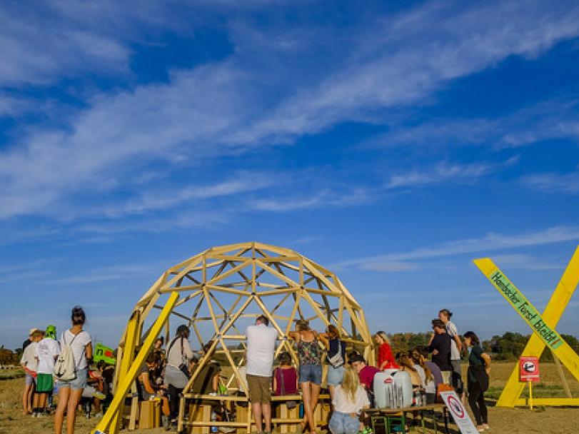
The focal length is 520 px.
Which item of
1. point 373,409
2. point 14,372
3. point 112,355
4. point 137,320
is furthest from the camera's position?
point 14,372

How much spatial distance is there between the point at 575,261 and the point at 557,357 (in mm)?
2123

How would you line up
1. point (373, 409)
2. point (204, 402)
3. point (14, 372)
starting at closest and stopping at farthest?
point (373, 409) < point (204, 402) < point (14, 372)

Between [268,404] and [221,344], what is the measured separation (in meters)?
1.81

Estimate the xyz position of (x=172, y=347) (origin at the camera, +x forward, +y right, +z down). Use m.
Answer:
(9.81, -2.21, 2.47)

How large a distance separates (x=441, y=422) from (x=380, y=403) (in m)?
2.79

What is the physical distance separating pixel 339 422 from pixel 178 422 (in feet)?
9.79

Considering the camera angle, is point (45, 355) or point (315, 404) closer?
point (315, 404)

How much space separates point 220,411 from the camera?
983 cm

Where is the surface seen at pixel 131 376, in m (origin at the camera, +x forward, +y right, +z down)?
(6.49, -1.98, 2.00)

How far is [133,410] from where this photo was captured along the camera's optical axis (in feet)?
32.1

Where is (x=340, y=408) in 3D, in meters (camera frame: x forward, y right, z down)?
(8.22, 0.81, 3.04)

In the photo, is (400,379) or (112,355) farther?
(112,355)

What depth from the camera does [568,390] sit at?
1125 centimetres

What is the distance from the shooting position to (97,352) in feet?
43.3

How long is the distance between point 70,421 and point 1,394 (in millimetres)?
9948

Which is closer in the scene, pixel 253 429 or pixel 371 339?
pixel 253 429

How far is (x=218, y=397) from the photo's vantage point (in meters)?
9.20

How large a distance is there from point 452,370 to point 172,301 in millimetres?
6216

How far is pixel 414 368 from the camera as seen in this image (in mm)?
9718

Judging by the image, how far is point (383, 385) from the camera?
27.2 feet

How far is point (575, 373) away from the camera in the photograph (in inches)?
432

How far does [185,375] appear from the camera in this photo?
9907 mm
